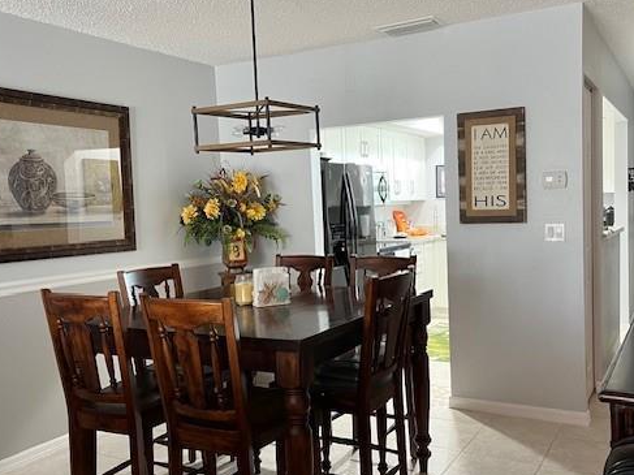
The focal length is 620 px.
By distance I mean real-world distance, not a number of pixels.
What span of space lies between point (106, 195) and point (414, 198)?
14.1 feet

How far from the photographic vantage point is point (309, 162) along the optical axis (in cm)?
458

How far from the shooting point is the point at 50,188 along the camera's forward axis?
3703mm

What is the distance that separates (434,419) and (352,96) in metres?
2.21

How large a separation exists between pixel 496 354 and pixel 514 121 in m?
1.44

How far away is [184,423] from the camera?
2309 millimetres

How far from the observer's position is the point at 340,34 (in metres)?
4.01

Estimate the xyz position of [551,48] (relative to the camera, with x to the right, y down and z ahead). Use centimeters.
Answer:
(136, -110, 354)

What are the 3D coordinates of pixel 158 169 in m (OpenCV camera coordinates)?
(-1.10, -0.47, 4.42)

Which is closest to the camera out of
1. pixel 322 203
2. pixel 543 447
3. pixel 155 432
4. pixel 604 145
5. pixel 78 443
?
pixel 78 443

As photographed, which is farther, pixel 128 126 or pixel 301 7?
pixel 128 126

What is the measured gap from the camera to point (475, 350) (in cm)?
392

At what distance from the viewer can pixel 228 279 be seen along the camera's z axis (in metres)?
3.91

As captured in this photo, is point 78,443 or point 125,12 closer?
point 78,443

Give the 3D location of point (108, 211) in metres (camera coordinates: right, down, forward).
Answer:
(-1.32, -0.17, 4.05)

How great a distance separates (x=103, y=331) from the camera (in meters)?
2.39

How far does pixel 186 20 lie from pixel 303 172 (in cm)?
139

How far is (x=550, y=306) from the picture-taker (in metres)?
3.64

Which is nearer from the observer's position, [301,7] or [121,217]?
[301,7]

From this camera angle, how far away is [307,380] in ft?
7.17

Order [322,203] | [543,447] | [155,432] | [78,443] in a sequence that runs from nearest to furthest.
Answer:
1. [78,443]
2. [543,447]
3. [155,432]
4. [322,203]

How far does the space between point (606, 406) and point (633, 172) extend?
323 cm

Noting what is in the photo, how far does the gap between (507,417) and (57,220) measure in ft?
9.70
